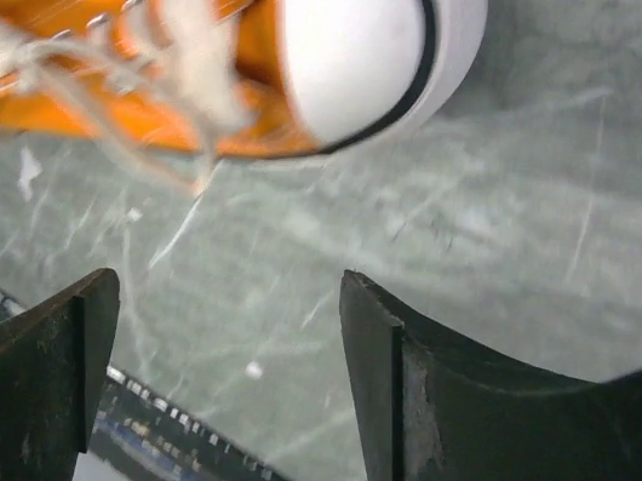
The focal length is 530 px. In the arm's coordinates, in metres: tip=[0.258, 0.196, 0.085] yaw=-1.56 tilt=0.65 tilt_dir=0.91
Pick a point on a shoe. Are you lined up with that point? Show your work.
Shoe: at (216, 41)
Where the gripper would land if lowered vertically: (339, 180)
Gap right in the picture ≈ -0.017 m
Gap up in the picture ≈ 0.061 m
Picture right, in the arm's axes = (cos(yaw), sin(yaw)) = (cos(-1.56), sin(-1.56)) = (0.011, -1.000)
Picture up, in the arm's axes = (-sin(yaw), cos(yaw)) = (1.000, 0.011)
Move = gap right × picture right + gap up × picture up = -0.017 × (0.011, -1.000) + 0.061 × (1.000, 0.011) = (0.061, 0.018) m
Goal = tip + move = (0.258, 0.196) + (0.061, 0.018) = (0.319, 0.214) m
Length of the move = √(0.061² + 0.018²) = 0.064 m
Lined up (within 0.02 m)? 0.064 ≥ 0.02, so no
